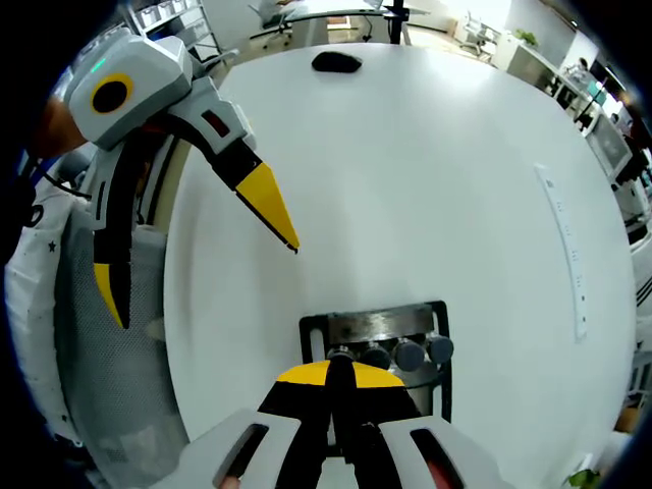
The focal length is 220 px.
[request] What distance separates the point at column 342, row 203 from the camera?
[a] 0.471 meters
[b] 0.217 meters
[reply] [b] 0.217 meters
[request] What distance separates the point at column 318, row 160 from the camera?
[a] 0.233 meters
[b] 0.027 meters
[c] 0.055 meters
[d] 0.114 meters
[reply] [a] 0.233 meters
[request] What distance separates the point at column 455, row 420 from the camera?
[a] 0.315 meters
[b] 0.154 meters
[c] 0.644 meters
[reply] [b] 0.154 meters
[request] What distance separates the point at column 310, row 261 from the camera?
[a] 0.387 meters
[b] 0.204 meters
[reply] [b] 0.204 meters
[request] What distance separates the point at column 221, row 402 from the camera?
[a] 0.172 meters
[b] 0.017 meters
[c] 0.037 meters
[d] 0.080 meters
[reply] [a] 0.172 meters
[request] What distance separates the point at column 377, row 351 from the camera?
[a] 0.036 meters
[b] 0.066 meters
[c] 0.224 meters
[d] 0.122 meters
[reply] [d] 0.122 meters
